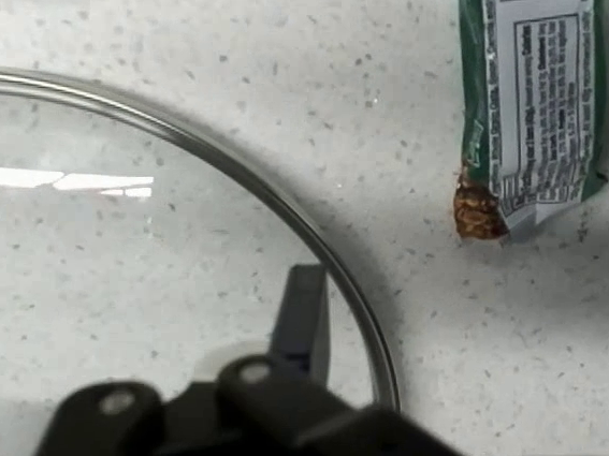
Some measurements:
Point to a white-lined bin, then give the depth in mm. I'd need a view that shows the white-lined bin, and this one doesn't.
What is the depth value of pixel (304, 112)? No need to be exact. about 256 mm
Pick the farther one: the green-and-white wrapped bar or pixel (294, 382). the green-and-white wrapped bar
